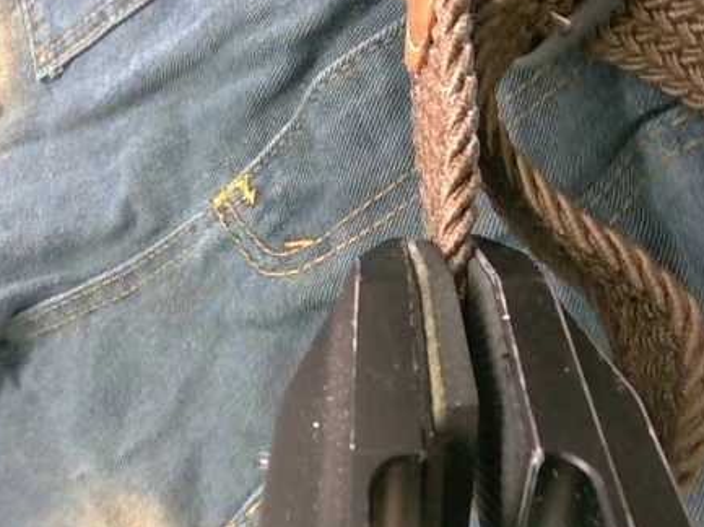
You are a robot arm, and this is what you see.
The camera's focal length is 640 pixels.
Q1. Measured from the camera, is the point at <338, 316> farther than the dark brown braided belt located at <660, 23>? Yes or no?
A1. no

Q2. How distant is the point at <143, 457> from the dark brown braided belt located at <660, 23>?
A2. about 22.1 cm

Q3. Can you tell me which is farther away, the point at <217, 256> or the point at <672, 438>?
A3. the point at <217, 256>

